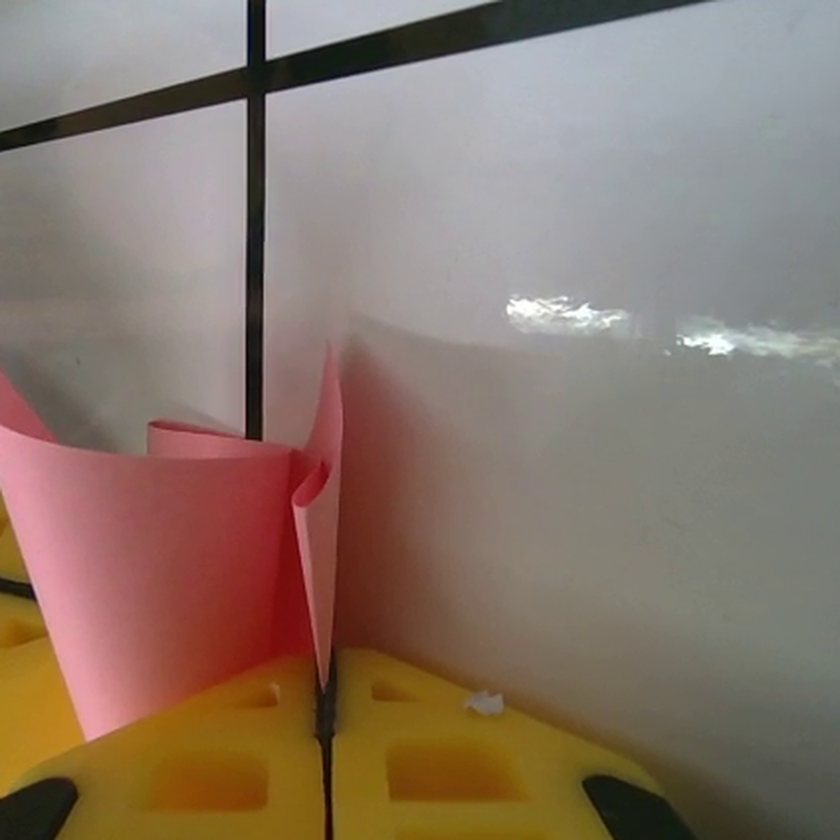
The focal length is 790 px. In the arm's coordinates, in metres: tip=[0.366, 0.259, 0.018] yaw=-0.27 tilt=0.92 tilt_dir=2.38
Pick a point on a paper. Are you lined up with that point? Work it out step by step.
Paper: at (181, 559)
Going straight down, the gripper lands at: (362, 683)
Gap right in the image ≈ -0.004 m
Gap up in the image ≈ 0.019 m
Image right, in the arm's axes = (cos(yaw), sin(yaw)) = (cos(-0.27), sin(-0.27)) = (0.964, -0.267)
Image up, in the arm's axes = (-sin(yaw), cos(yaw)) = (0.267, 0.964)
Move = gap right · image right + gap up · image up = -0.004 · (0.964, -0.267) + 0.019 · (0.267, 0.964) = (0.001, 0.019) m
New position = tip + move = (0.366, 0.259) + (0.001, 0.019) = (0.367, 0.278) m
Distance to move = √(0.001² + 0.019²) = 0.019 m
Lined up (within 0.02 m)? 0.019 < 0.02, so yes
